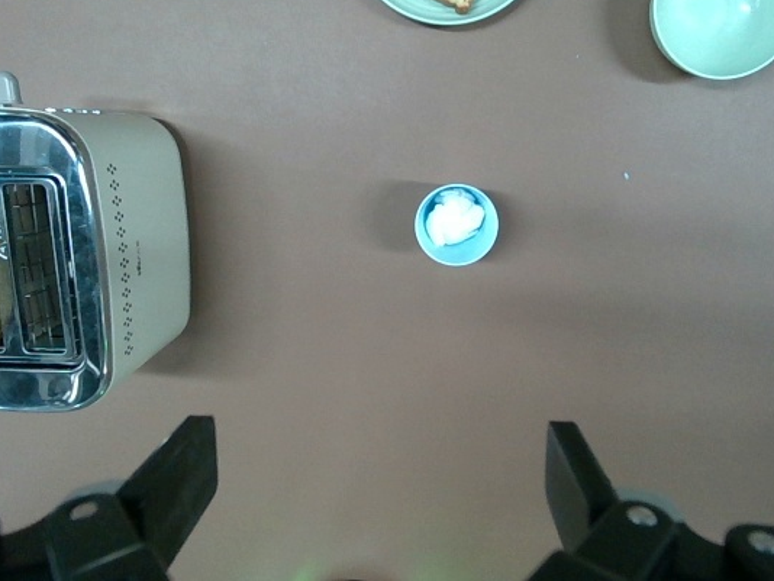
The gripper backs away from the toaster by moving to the right.
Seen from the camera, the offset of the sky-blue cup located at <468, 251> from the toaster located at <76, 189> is 315 mm to the right, 51 mm down and 117 mm forward.
